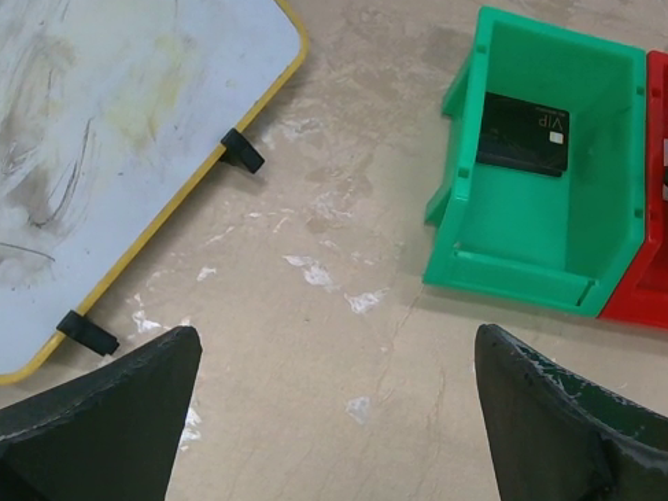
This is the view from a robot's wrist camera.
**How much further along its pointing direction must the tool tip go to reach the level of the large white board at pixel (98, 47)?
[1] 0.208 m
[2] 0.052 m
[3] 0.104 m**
1

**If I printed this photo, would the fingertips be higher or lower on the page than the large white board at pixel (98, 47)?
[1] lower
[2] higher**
1

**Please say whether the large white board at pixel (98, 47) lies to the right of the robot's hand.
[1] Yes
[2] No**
2

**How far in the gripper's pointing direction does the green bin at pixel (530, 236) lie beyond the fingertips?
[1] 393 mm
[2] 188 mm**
2

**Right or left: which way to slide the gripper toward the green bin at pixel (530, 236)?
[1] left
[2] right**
2

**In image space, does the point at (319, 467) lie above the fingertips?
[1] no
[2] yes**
1

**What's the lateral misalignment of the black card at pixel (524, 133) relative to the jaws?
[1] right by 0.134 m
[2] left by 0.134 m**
1

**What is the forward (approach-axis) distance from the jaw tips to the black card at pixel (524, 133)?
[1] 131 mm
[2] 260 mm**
2

